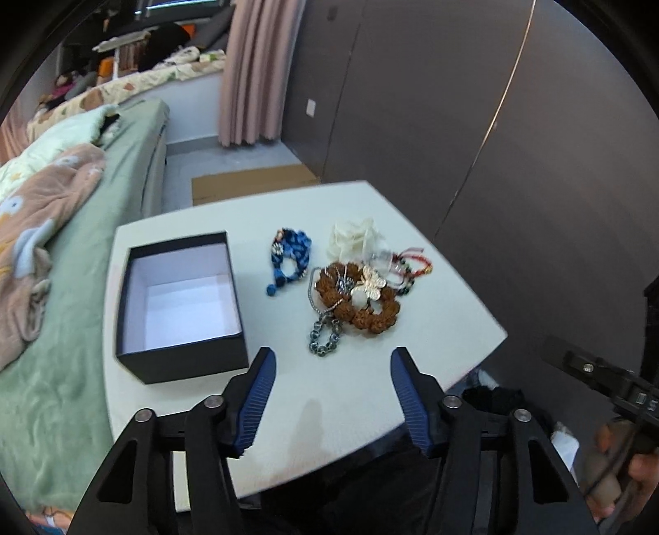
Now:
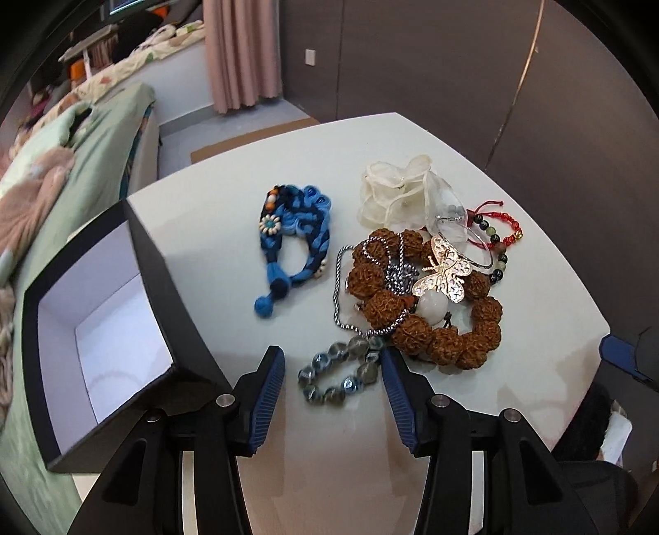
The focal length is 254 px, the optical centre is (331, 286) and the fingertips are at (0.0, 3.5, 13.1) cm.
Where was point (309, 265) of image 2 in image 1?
[296, 272]
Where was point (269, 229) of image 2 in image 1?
[277, 252]
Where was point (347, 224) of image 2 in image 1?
[319, 254]
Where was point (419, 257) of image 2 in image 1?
[355, 276]
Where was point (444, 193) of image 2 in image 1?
[380, 241]
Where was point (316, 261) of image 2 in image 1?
[301, 271]
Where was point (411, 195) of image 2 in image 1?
[358, 242]
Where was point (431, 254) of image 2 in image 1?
[362, 275]
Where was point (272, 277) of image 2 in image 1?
[277, 275]
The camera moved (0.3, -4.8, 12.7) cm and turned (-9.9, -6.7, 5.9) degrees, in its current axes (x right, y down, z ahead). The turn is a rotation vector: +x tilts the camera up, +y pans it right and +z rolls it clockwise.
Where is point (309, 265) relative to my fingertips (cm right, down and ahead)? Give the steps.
In image 1: (296, 272)
Lens distortion: small
With the camera's turn undone = (296, 272) rotated by (9.9, 6.7, -5.9) degrees = (322, 230)
Parallax in y = 230 - 265 = -35 px
Pixels from centre = 230 - 286 = -56 px
Depth = (focal length * move down - pixels from centre * move ahead) / parallax = (254 * (-4.8) - (-56) * 12.7) / (-35) = (-1219.2 - (-711.2)) / (-35) = -508 / (-35) = 14.5 cm
Right of the camera = (x - centre x) * depth / focal length = (309 - 331) * 14.5 / 254 = -1.3 cm
Down from the camera = (y - centre y) * depth / focal length = (265 - 286) * 14.5 / 254 = -1.2 cm
From the fingertips = (right, down, depth) - fingertips = (-1.3, -1.2, 14.5) - (0.0, 3.5, 13.1) = (-1.3, -4.7, 1.4) cm
Between the fingers? no
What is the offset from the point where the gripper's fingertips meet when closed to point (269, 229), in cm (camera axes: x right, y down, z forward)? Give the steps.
In image 1: (277, 252)
Lens distortion: small
With the camera's turn undone = (277, 252) rotated by (9.9, 6.7, -5.9) degrees = (300, 211)
Parallax in x = 300 - 269 = 31 px
Pixels from centre = 300 - 331 = -31 px
Depth = (focal length * move right - pixels from centre * move ahead) / parallax = (254 * 0.3 - (-31) * 12.7) / 31 = (76.2 - (-393.7)) / 31 = 469.9 / 31 = 15.2 cm
Right of the camera ~ -3.9 cm
Down from the camera ~ -3.5 cm
From the fingertips = (right, down, depth) - fingertips = (-3.9, -3.5, 15.2) - (0.0, 3.5, 13.1) = (-3.9, -7.0, 2.1) cm
Between the fingers? no
